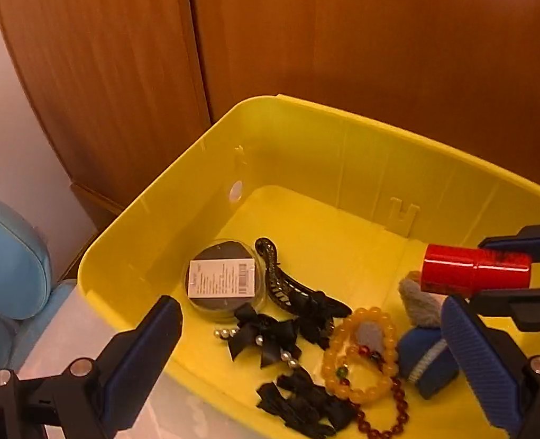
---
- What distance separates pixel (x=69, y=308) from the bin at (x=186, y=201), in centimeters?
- 18.9 centimeters
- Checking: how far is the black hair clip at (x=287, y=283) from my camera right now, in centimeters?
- 26.6 centimeters
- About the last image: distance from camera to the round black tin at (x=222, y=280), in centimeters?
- 27.7 centimeters
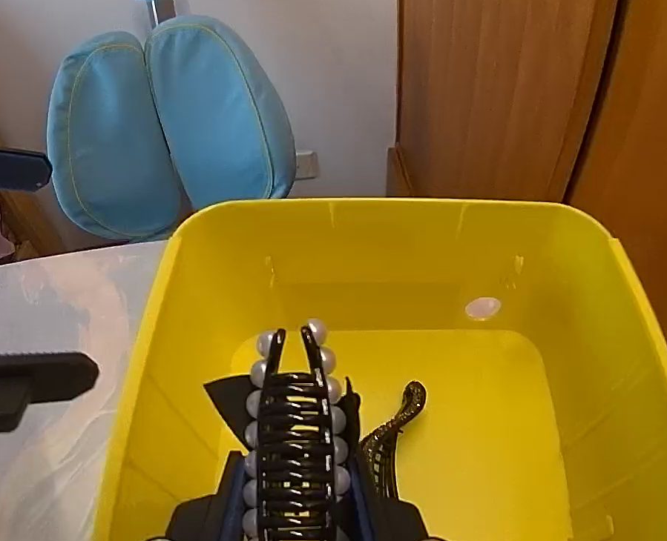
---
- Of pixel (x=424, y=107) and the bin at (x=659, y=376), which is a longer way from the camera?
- pixel (x=424, y=107)
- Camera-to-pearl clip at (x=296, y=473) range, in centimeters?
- 9.8 centimeters
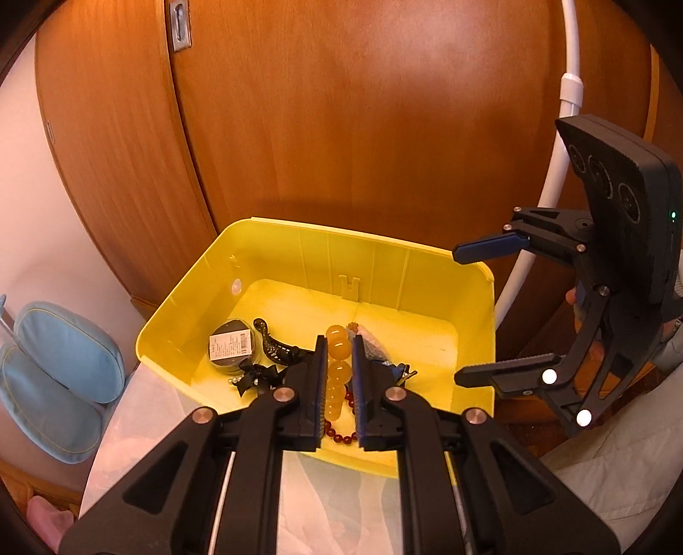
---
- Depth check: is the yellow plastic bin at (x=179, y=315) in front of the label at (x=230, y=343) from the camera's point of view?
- yes
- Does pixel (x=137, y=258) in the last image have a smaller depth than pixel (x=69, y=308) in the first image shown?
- no
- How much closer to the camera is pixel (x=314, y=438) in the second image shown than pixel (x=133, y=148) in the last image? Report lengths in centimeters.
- 23.5 centimeters
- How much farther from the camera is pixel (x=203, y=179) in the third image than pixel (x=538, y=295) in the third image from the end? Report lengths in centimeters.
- 30.8 centimeters
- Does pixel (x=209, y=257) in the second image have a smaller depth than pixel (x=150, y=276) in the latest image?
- yes
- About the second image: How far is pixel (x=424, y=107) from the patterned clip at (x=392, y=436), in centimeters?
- 73.3 centimeters
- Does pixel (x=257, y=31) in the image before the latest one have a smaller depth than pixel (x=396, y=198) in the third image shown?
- no
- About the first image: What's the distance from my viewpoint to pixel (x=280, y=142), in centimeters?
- 31.9 centimeters
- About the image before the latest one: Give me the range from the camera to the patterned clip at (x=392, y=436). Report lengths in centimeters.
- 23.6 centimeters
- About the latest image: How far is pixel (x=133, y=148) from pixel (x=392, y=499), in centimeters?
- 67.5 centimeters
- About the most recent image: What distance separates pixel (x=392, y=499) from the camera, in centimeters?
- 20.0 centimeters
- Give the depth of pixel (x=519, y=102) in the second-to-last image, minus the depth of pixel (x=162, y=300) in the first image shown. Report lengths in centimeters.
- 30.8 centimeters
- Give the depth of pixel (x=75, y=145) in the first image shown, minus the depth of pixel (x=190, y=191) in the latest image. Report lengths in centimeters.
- 36.8 centimeters
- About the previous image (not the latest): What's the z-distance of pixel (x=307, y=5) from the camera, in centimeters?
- 89.5 centimeters
